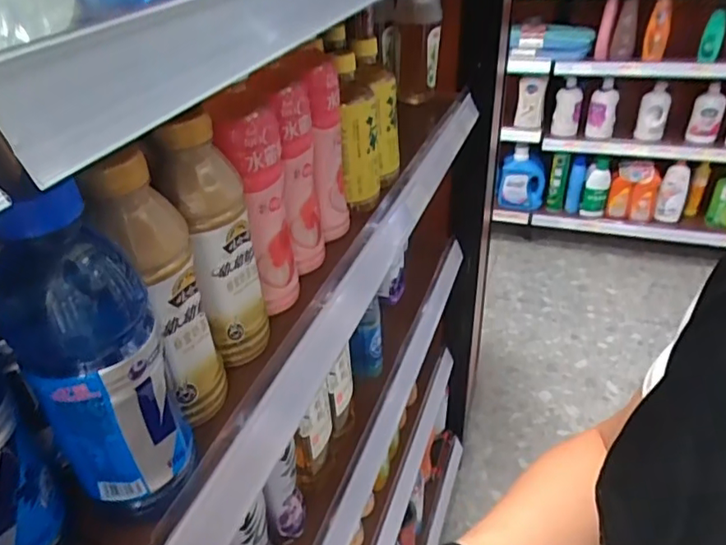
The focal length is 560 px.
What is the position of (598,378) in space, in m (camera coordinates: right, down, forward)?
(0.694, 0.314, 1.728)

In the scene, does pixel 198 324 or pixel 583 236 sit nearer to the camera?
pixel 198 324

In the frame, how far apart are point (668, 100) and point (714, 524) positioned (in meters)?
1.820

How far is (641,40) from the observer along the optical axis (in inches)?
63.88

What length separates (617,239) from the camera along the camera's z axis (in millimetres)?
2040

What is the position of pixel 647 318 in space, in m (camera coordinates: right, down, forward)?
(0.927, 0.150, 1.918)

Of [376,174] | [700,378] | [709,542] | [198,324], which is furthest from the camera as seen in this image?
[376,174]

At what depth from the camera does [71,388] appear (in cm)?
26.8

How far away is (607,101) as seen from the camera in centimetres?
174.2

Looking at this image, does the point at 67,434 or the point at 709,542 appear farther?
the point at 67,434

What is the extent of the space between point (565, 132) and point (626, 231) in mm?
425

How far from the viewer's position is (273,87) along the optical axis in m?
0.456

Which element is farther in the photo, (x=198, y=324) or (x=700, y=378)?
(x=198, y=324)

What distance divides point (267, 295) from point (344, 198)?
165 millimetres

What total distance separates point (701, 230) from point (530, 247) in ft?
1.736

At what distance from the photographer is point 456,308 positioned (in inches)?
48.89

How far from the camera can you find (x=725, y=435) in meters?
0.224

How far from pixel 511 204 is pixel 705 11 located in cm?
77.9

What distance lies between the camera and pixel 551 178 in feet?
6.449

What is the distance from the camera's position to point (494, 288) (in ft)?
6.699

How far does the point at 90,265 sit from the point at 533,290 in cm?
190.8

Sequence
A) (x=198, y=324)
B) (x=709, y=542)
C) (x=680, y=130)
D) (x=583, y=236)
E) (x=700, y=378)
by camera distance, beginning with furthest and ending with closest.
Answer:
(x=583, y=236) > (x=680, y=130) > (x=198, y=324) > (x=700, y=378) > (x=709, y=542)

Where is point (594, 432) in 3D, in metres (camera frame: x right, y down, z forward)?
(0.160, 0.111, 0.403)
